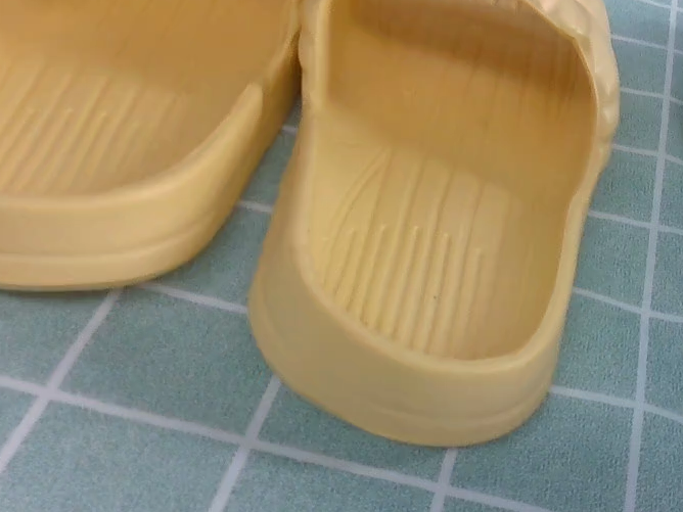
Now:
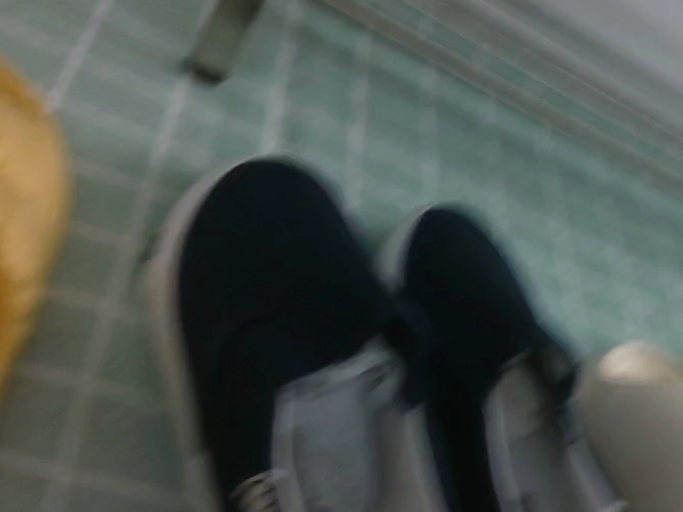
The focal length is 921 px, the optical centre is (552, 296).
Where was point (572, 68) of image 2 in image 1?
out of view
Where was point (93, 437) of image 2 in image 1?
[661, 278]
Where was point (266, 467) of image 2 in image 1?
out of view
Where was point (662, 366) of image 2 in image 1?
out of view
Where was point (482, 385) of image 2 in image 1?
out of view
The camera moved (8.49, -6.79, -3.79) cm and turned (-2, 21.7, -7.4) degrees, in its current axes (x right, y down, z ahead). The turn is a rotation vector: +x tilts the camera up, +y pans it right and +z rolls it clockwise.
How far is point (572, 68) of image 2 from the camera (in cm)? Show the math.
Same point in image 1: out of view, so can't triangulate
Depth by eye ≈ 69.5 cm
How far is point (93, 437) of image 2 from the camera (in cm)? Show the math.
Same point in image 1: (661, 278)
Lens distortion: small
Corrected for the turn = (661, 278) rotated by (2, -21.7, 7.4) degrees = (311, 236)
Disparity in x = 311 − 93 = 218 px
Pixels from centre = 311 − 552 = -241 px
Depth = (focal length × move right − pixels from centre × move ahead) / disparity = (921 × 8.49 − (-241) × (-3.79)) / 218 = (7819.29 − 913.39) / 218 = 6905.9 / 218 = 31.7 cm
